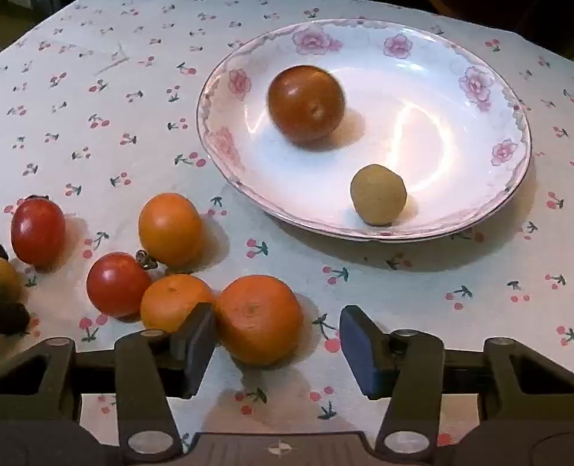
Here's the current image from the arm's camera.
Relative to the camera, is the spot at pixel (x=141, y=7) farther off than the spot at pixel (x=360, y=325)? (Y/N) Y.
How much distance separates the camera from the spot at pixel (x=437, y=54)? Somewhere near 0.261 m.
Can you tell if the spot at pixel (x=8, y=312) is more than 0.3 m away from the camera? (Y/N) N.
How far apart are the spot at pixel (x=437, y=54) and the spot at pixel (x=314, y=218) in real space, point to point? They're about 0.151 m apart.
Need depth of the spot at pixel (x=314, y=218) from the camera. 0.209 m or so.
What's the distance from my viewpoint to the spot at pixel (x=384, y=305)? That's 0.190 m.
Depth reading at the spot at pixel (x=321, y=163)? Roughly 0.234 m from the viewpoint.
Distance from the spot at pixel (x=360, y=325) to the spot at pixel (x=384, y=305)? About 0.082 m.
